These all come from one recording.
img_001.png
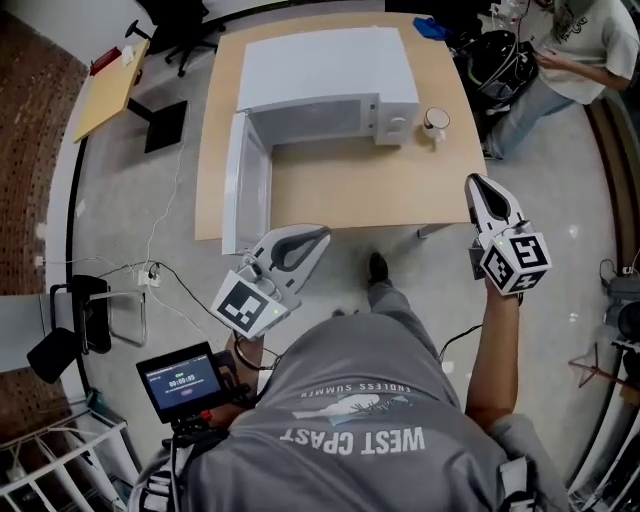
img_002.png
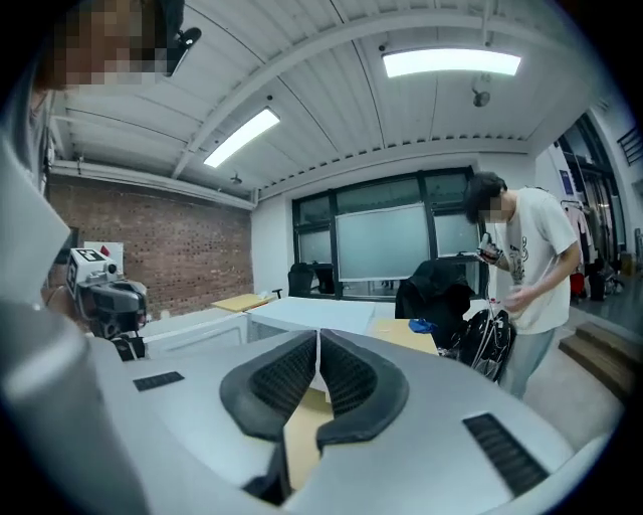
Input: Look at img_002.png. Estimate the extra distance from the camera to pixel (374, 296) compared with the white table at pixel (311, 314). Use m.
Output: 2.21 metres.
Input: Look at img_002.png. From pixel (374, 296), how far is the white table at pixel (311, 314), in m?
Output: 2.53 metres.
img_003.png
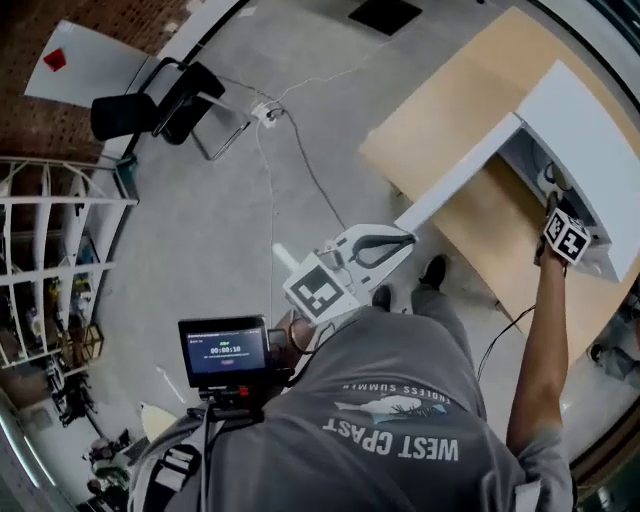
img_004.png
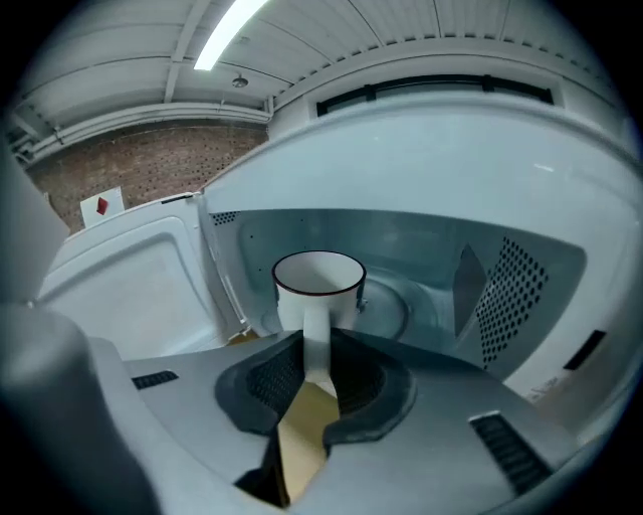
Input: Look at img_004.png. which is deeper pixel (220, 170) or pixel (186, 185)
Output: Pixel (220, 170).
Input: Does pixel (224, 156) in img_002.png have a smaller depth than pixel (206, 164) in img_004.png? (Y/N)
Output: Y.
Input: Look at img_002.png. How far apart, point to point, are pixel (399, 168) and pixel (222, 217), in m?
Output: 3.67 metres.
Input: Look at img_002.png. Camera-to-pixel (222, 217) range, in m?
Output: 3.02 metres.
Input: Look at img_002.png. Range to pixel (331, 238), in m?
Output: 3.02 metres.
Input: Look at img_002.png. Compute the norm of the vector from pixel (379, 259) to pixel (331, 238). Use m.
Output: 1.02 metres.
